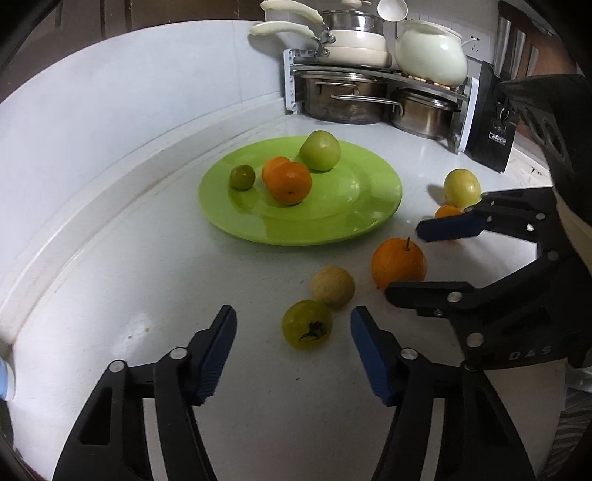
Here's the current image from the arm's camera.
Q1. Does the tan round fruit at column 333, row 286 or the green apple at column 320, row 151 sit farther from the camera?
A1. The green apple is the farther one.

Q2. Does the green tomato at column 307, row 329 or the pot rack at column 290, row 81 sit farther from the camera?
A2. The pot rack is the farther one.

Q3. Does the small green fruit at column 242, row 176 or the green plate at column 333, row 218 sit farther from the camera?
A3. The small green fruit is the farther one.

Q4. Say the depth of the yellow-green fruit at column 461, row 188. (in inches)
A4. Its depth is about 7.5 inches.

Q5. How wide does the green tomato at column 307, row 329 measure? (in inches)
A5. 1.1 inches or so.

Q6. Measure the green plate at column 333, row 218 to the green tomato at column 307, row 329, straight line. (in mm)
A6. I get 109 millimetres.

